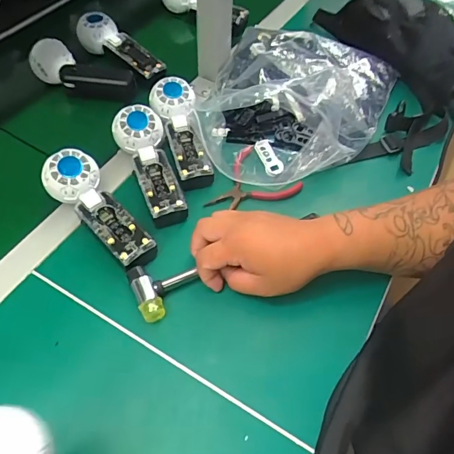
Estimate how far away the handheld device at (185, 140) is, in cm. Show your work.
Edge pixels: (167, 76), (195, 189)
Actual span ≈ 15.5 cm
Span in the image = √((195 − 167)² + (189 − 76)²) = 116 px
Focal length ≈ 420 px
Depth = focal length × actual span / span in the image = 420 × 15.5 / 116 = 56.1 cm
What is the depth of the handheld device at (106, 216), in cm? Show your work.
Edge pixels: (53, 154), (152, 260)
Actual span ≈ 16.5 cm
Span in the image = √((152 − 53)² + (260 − 154)²) = 145 px
Depth = focal length × actual span / span in the image = 420 × 16.5 / 145 = 47.8 cm
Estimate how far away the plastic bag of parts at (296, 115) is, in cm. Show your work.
Edge pixels: (195, 106), (384, 106)
Actual span ≈ 26.3 cm
Span in the image = 384 − 195 = 189 px
Depth = focal length × actual span / span in the image = 420 × 26.3 / 189 = 58.4 cm
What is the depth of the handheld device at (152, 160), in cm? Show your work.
Edge pixels: (125, 106), (180, 222)
Actual span ≈ 16.1 cm
Span in the image = √((180 − 125)² + (222 − 106)²) = 128 px
Depth = focal length × actual span / span in the image = 420 × 16.1 / 128 = 52.8 cm
